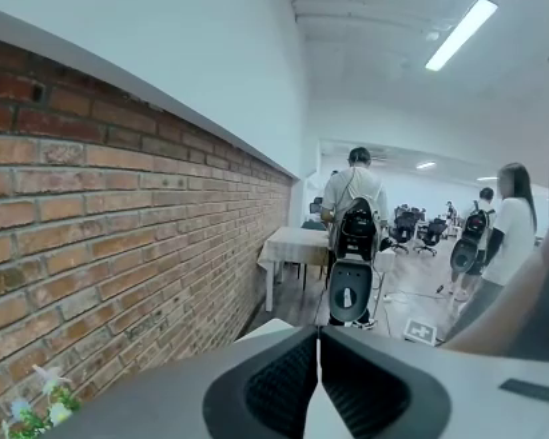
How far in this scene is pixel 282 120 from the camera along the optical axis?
5.378 feet

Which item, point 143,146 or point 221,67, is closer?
point 143,146

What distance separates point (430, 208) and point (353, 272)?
13.953 feet

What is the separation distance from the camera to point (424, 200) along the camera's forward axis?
13.317ft

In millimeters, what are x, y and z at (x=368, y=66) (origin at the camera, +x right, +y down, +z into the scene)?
(1247, -2257, 2333)

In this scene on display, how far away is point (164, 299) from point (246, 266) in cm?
88.3

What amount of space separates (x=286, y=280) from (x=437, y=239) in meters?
3.80

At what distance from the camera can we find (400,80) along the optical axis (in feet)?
8.37

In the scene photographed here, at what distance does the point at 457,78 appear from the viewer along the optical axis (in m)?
2.00

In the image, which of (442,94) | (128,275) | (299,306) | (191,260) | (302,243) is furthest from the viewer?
(442,94)

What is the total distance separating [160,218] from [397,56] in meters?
3.16

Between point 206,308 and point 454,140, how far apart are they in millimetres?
4052

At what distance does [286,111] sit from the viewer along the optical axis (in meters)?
1.71

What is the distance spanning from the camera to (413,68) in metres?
2.07

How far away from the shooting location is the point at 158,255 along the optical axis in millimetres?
695

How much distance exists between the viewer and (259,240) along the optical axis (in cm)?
186.8

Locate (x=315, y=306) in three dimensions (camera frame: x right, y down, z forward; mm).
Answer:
(434, 959, 2073)

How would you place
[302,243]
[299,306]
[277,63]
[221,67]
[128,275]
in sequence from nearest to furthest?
[128,275] → [221,67] → [277,63] → [302,243] → [299,306]

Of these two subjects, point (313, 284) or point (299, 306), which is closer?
point (299, 306)

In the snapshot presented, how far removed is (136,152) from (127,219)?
0.20 m

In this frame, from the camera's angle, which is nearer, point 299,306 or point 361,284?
point 361,284

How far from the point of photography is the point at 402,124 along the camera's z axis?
8.734ft

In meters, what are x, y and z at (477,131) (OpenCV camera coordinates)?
(3.414, -1.624, 2.295)
